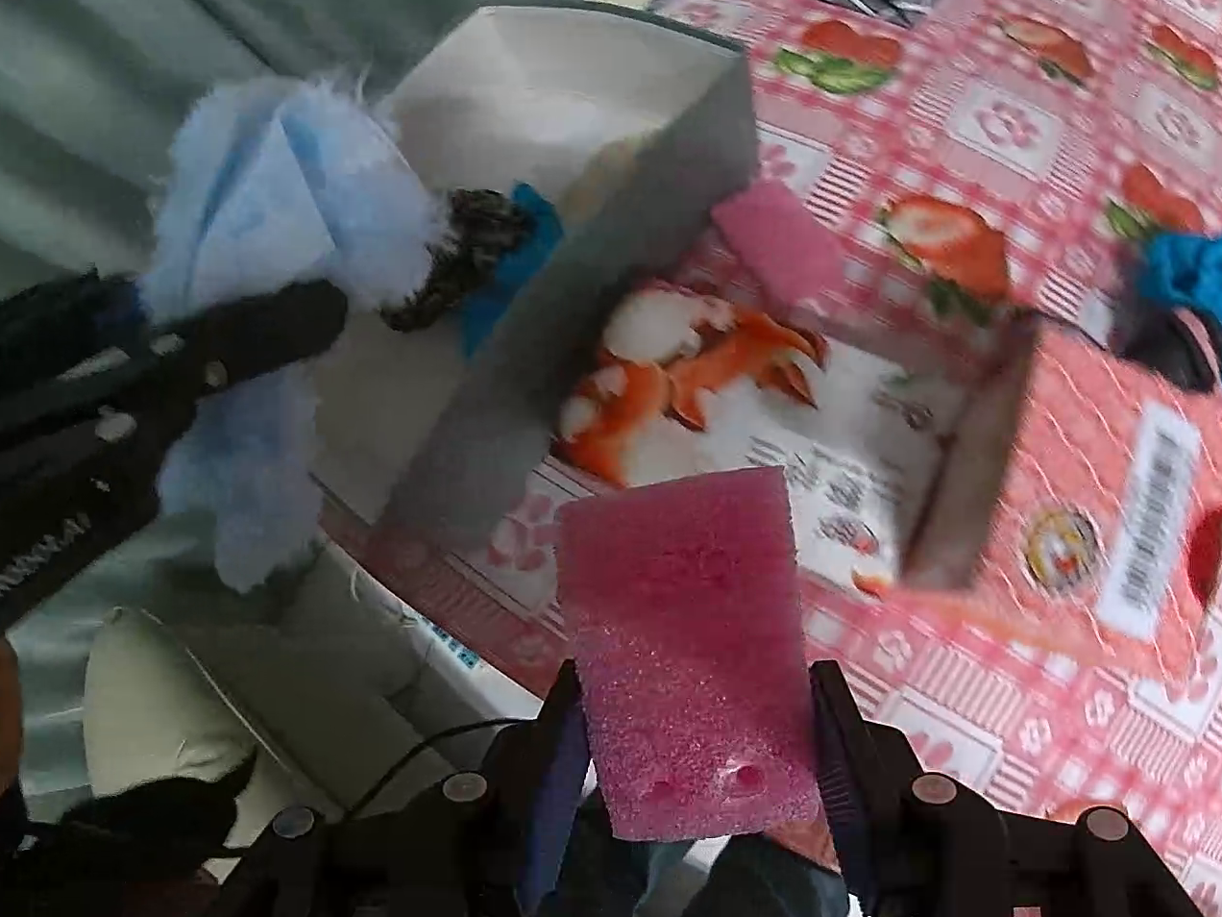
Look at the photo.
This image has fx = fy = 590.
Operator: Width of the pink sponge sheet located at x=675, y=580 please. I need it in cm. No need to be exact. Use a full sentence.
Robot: Edge to edge, the pink sponge sheet located at x=675, y=580 spans 4 centimeters.
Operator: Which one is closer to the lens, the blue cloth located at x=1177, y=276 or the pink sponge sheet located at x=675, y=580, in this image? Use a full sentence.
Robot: Between the blue cloth located at x=1177, y=276 and the pink sponge sheet located at x=675, y=580, the one more in the foreground is the pink sponge sheet.
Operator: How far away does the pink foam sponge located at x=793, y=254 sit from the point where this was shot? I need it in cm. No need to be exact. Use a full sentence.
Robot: From the lens, the pink foam sponge located at x=793, y=254 is about 28 centimeters away.
